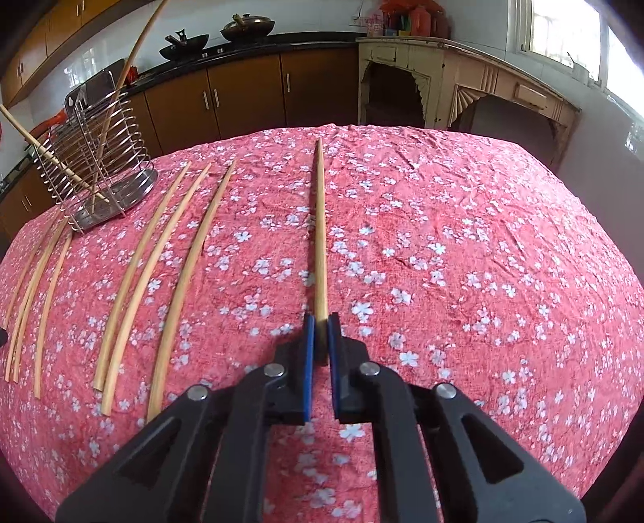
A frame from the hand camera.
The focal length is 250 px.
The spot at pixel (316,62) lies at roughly 94 centimetres from the camera.
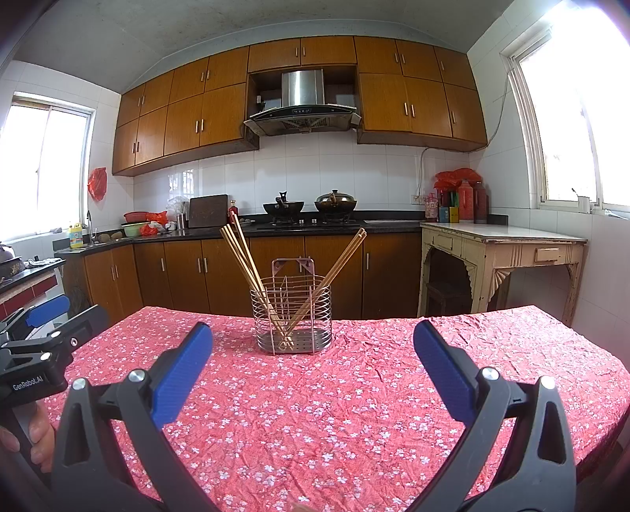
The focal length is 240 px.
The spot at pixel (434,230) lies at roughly 120 centimetres from the camera.
